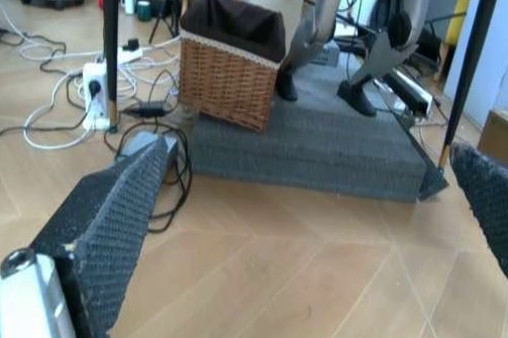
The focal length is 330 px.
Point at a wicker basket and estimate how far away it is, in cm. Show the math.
Location: (227, 83)
Edge pixels: (180, 67), (270, 97)
Size in the image = sqrt((270 - 180)^2 + (97 - 67)^2) = 95 px
Actual size: about 28.2 cm
Distance from the camera = focal length * actual size / size in the image = 330 * 28.2 / 95 = 98.0 cm
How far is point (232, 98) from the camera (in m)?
1.026
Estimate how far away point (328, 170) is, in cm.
106.3
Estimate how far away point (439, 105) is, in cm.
187.2
